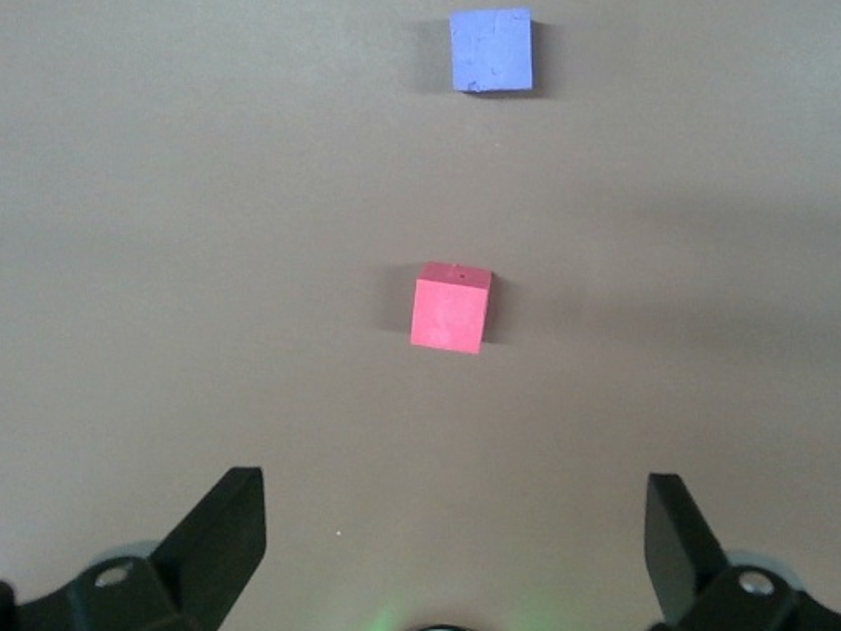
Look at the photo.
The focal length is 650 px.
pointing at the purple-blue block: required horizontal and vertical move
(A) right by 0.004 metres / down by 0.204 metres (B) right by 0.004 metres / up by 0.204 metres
B

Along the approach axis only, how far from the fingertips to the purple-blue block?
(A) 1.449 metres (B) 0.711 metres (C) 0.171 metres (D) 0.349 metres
D

